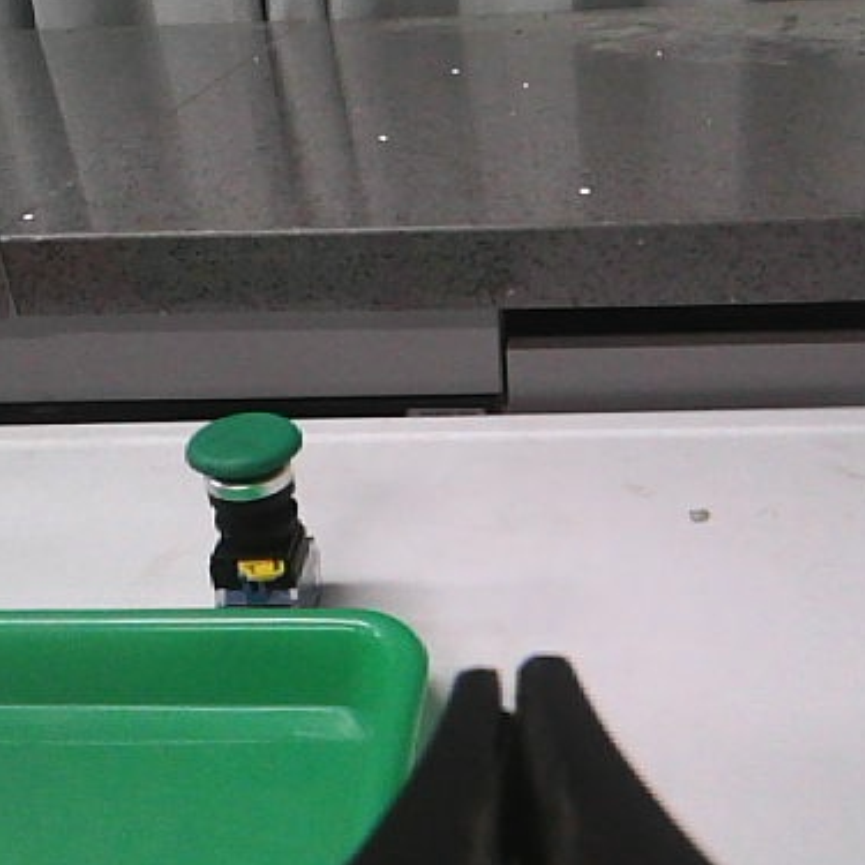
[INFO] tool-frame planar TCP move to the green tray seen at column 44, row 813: Left 14.0 cm, down 15.2 cm.
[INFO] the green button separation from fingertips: 27.8 cm.
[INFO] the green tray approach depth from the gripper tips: 18.0 cm.
